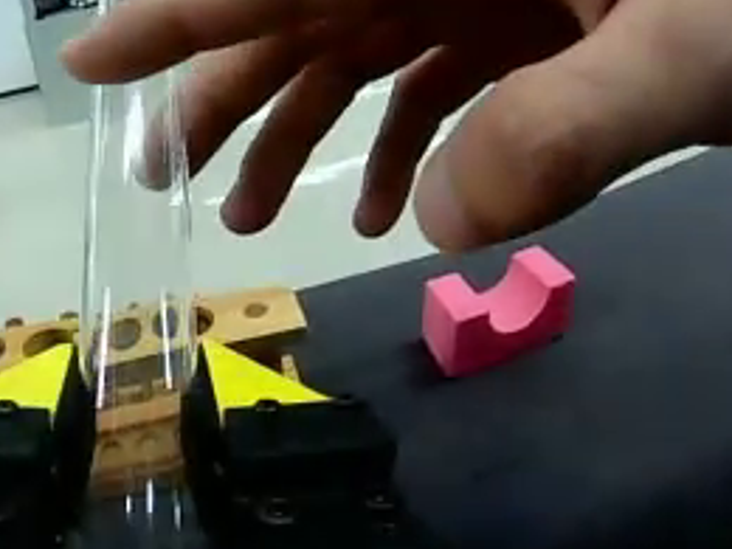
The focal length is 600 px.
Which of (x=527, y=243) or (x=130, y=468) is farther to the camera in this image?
(x=527, y=243)

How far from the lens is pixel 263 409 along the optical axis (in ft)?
0.29

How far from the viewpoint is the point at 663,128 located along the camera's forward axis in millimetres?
81

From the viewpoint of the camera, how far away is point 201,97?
146 millimetres

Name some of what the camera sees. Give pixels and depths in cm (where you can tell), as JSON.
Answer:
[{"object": "pink block", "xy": [496, 308], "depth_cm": 33.0}, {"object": "test tube", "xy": [136, 181]}]

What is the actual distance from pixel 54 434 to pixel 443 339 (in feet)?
0.85

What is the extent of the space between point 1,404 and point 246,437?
37 mm

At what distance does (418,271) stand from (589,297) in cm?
12.1

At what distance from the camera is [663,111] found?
0.260 feet

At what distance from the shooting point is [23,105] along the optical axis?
3.98 meters

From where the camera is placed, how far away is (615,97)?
81 mm

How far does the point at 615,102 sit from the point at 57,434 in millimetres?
93

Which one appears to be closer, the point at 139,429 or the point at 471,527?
the point at 139,429

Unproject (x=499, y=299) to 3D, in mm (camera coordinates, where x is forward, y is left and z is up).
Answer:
(337, -77, -17)

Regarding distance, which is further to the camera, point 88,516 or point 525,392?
point 525,392

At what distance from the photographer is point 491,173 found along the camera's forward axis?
8.9 centimetres

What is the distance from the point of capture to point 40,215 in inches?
92.18

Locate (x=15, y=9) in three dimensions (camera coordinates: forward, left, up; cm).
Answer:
(380.0, 274.3, 209.3)
